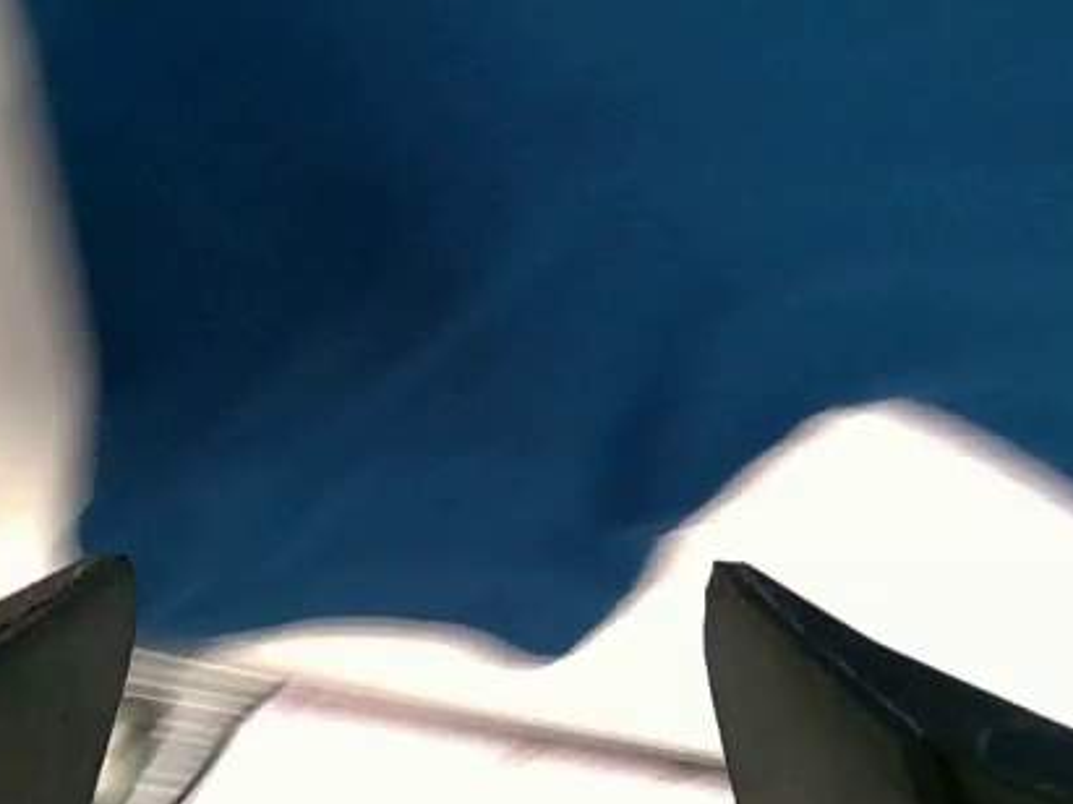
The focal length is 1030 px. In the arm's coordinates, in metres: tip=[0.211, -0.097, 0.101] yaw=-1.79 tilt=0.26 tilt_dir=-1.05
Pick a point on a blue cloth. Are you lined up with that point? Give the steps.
Blue cloth: pixel (518, 168)
Spot straight below the gripper: (348, 279)
Offset right in the picture ≈ 0.035 m
Offset up in the picture ≈ 0.023 m
Picture right, in the arm's axes = (cos(yaw), sin(yaw)) = (cos(-1.79), sin(-1.79)) = (-0.217, -0.976)
Picture up, in the arm's axes = (-sin(yaw), cos(yaw)) = (0.976, -0.217)
Move = offset right × picture right + offset up × picture up = 0.035 × (-0.217, -0.976) + 0.023 × (0.976, -0.217) = (0.015, -0.039) m
Target = tip + move = (0.211, -0.097) + (0.015, -0.039) = (0.226, -0.136) m
Distance to move = √(0.015² + (-0.039)²) = 0.042 m
Lined up (within 0.02 m)? 0.042 ≥ 0.02, so no
